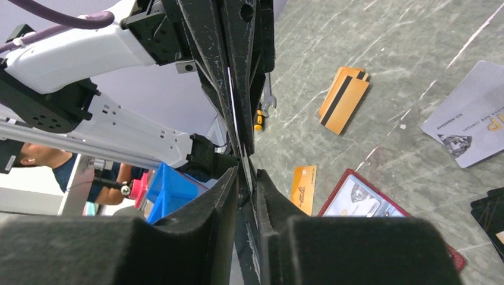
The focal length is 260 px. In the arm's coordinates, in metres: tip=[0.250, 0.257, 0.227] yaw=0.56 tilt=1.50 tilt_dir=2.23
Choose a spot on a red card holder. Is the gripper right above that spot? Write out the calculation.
Red card holder: at (349, 172)
Spot straight below the gripper: (433, 228)
Gap right in the picture: about -0.077 m
Gap up in the picture: about 0.091 m
Picture right, in the arm's axes = (cos(yaw), sin(yaw)) = (cos(0.56), sin(0.56)) = (0.847, 0.531)
Picture up, in the arm's axes = (-sin(yaw), cos(yaw)) = (-0.531, 0.847)
Move = gap right * picture right + gap up * picture up = -0.077 * (0.847, 0.531) + 0.091 * (-0.531, 0.847) = (-0.114, 0.036) m
Goal = tip + move = (0.250, 0.257) + (-0.114, 0.036) = (0.136, 0.293) m
Distance to move = sqrt((-0.114)^2 + 0.036^2) = 0.120 m
Lined up (within 0.02 m)? 0.120 >= 0.02, so no
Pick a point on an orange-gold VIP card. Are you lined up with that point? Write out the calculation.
Orange-gold VIP card: at (305, 172)
Spot straight below the gripper: (433, 228)
Gap right in the picture: about -0.162 m
Gap up in the picture: about 0.126 m
Picture right, in the arm's axes = (cos(yaw), sin(yaw)) = (cos(0.56), sin(0.56)) = (0.847, 0.531)
Picture up, in the arm's axes = (-sin(yaw), cos(yaw)) = (-0.531, 0.847)
Move = gap right * picture right + gap up * picture up = -0.162 * (0.847, 0.531) + 0.126 * (-0.531, 0.847) = (-0.204, 0.021) m
Goal = tip + move = (0.250, 0.257) + (-0.204, 0.021) = (0.046, 0.278) m
Distance to move = sqrt((-0.204)^2 + 0.021^2) = 0.205 m
Lined up (within 0.02 m)? 0.205 >= 0.02, so no
